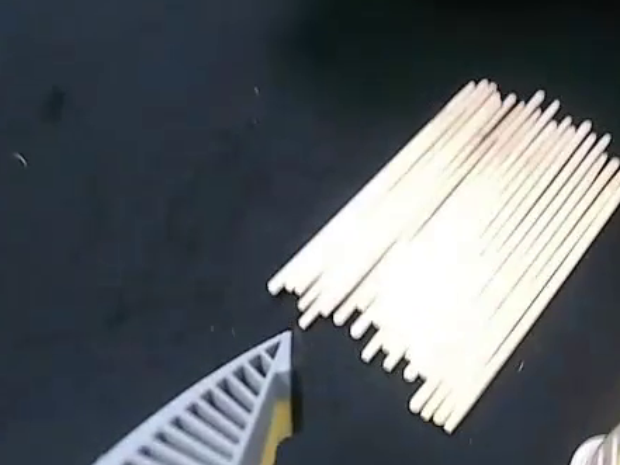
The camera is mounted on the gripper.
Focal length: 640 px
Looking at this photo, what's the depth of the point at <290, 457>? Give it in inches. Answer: 10.4 inches from the camera.
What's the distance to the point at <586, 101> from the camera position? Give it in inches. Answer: 14.1 inches from the camera.
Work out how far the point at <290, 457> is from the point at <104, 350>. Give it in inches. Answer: My estimate is 3.8 inches.
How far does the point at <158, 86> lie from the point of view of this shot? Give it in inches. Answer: The camera is 14.5 inches from the point at <158, 86>.
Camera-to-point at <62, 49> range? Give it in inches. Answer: 15.2 inches, roughly.
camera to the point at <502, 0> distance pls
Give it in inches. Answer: 15.8 inches or so.
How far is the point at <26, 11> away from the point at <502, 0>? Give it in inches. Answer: Somewhere around 11.7 inches.
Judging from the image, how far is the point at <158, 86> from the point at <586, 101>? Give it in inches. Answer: I'd say 9.6 inches.
